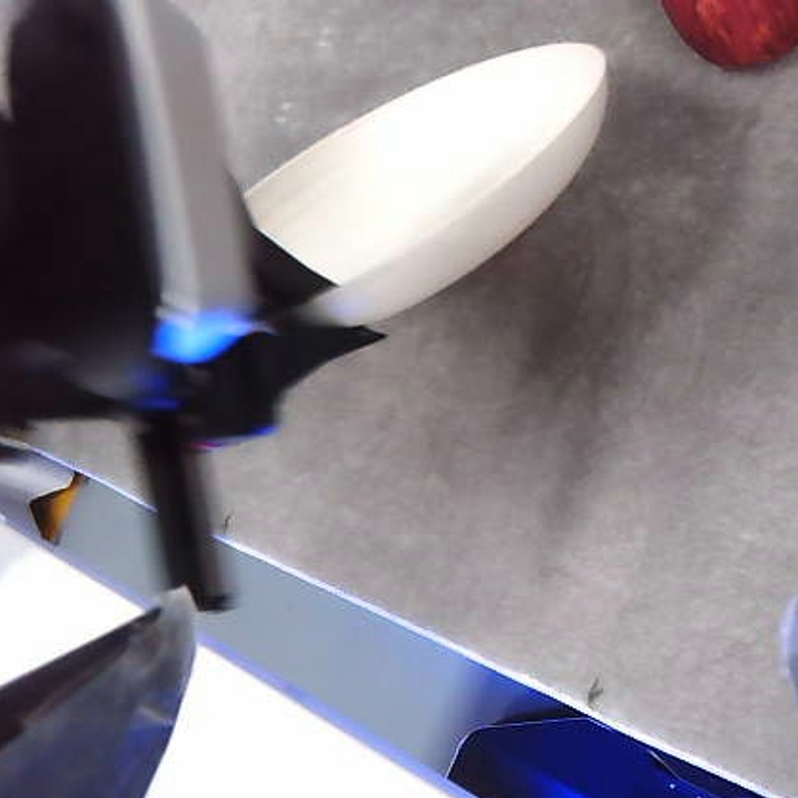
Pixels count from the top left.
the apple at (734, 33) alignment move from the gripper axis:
9.5 centimeters to the right, then 10.5 centimeters up.
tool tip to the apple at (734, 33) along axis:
26.6 centimeters.
